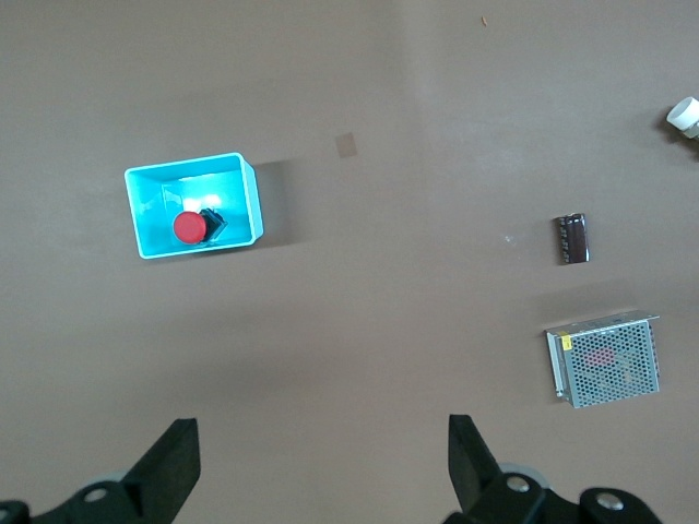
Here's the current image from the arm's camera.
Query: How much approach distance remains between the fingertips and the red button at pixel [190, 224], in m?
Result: 0.338 metres
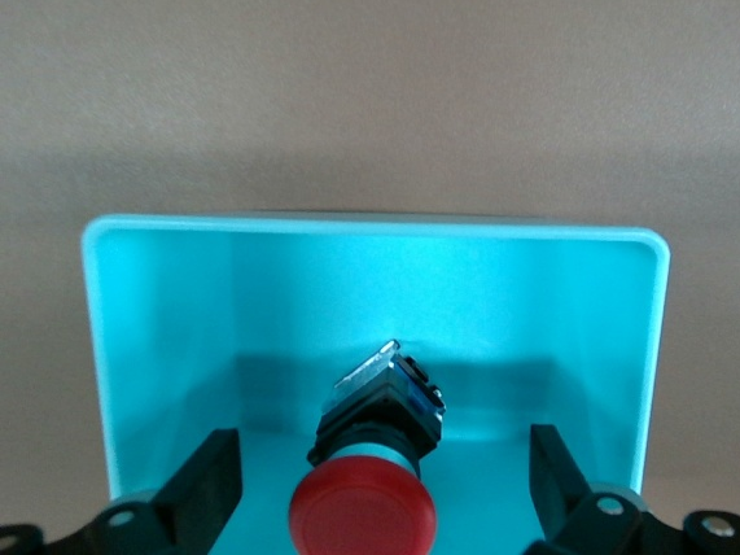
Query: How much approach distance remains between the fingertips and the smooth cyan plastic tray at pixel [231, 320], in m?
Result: 0.033 metres
